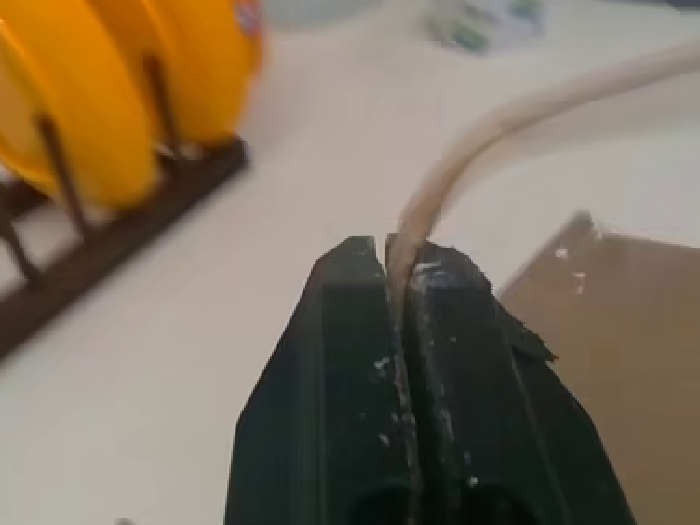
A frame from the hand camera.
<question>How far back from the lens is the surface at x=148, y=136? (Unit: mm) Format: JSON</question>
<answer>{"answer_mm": 339}</answer>
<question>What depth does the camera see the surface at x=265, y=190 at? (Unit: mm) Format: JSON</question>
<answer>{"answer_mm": 438}</answer>
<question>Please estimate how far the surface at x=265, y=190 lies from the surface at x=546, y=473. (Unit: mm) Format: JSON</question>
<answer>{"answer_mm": 387}</answer>
